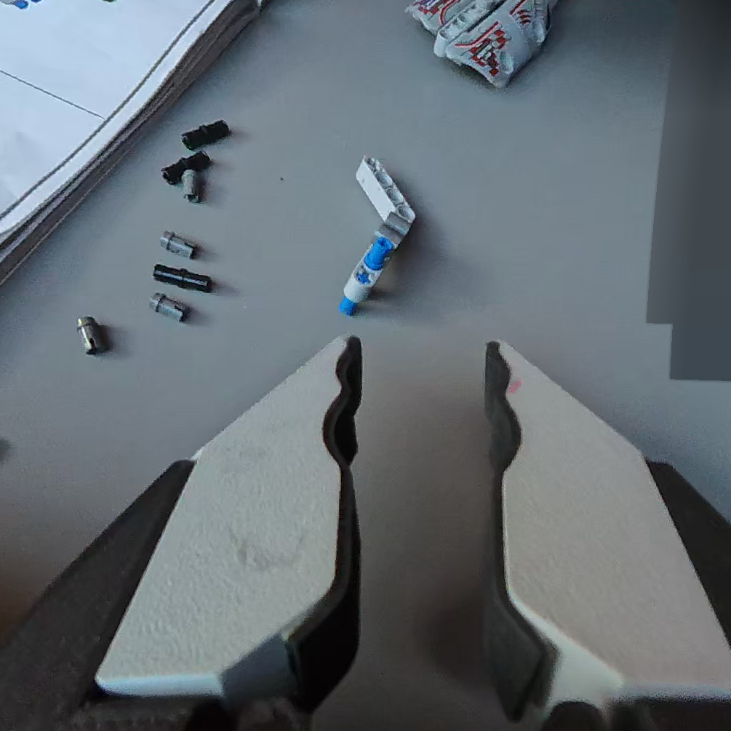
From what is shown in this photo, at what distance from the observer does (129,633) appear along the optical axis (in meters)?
0.069

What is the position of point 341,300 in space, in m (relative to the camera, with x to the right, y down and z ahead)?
(-0.006, -0.020, 0.192)

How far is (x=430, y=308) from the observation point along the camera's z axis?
0.200 metres

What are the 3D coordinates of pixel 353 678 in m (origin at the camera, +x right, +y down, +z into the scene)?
(-0.002, 0.079, 0.143)

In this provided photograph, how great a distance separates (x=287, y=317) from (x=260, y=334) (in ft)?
0.034

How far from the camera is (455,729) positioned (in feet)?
0.458

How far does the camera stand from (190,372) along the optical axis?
17.6cm

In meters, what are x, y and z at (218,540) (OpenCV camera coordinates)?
(-0.019, 0.024, 0.081)

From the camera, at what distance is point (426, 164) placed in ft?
0.764

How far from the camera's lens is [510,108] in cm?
25.8

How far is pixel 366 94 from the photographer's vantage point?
0.245 metres

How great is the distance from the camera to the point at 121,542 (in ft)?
0.270

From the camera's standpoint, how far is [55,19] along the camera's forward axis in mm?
219
